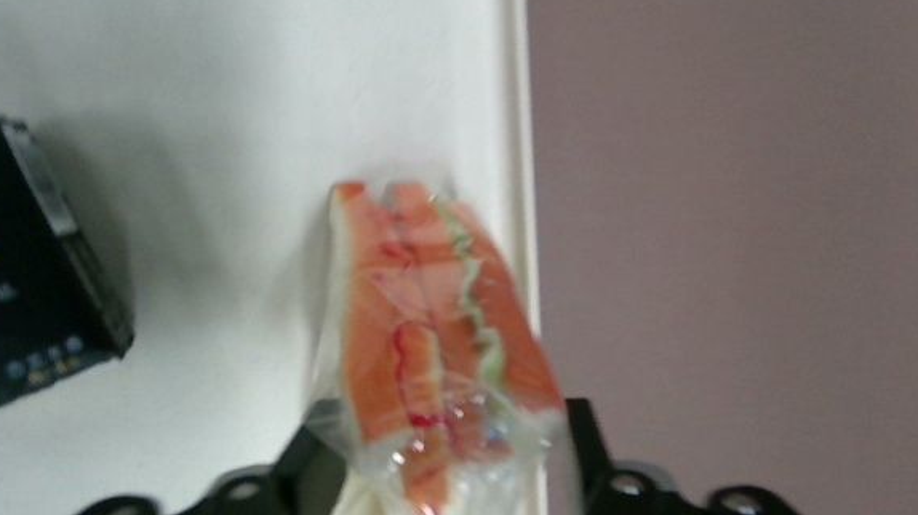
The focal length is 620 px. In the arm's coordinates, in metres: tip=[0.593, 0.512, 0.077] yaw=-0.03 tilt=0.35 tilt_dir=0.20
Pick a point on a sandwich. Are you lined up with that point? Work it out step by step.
Sandwich: pixel (434, 371)
Going straight down, the gripper lands at: (457, 421)
Gap right in the image ~ -0.010 m
Gap up in the image ~ 0.019 m
Image right, in the arm's axes = (cos(yaw), sin(yaw)) = (cos(-0.03), sin(-0.03)) = (1.000, -0.030)
Image up, in the arm's axes = (-sin(yaw), cos(yaw)) = (0.030, 1.000)
Move = gap right * image right + gap up * image up = -0.010 * (1.000, -0.030) + 0.019 * (0.030, 1.000) = (-0.009, 0.019) m
Target = tip + move = (0.593, 0.512) + (-0.009, 0.019) = (0.584, 0.531) m
Length of the move = sqrt((-0.009)**2 + 0.019**2) = 0.021 m
Lined up (within 0.02 m)? 0.021 >= 0.02, so no
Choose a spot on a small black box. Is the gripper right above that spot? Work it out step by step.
Small black box: pixel (42, 266)
Going straight down, the gripper lands at: (457, 421)
Gap right in the image ~ -0.100 m
Gap up in the image ~ 0.041 m
Image right, in the arm's axes = (cos(yaw), sin(yaw)) = (cos(-0.03), sin(-0.03)) = (1.000, -0.030)
Image up, in the arm's axes = (-sin(yaw), cos(yaw)) = (0.030, 1.000)
Move = gap right * image right + gap up * image up = -0.100 * (1.000, -0.030) + 0.041 * (0.030, 1.000) = (-0.099, 0.044) m
Target = tip + move = (0.593, 0.512) + (-0.099, 0.044) = (0.494, 0.556) m
Length of the move = sqrt((-0.099)**2 + 0.044**2) = 0.108 m
Lined up (within 0.02 m)? 0.108 >= 0.02, so no
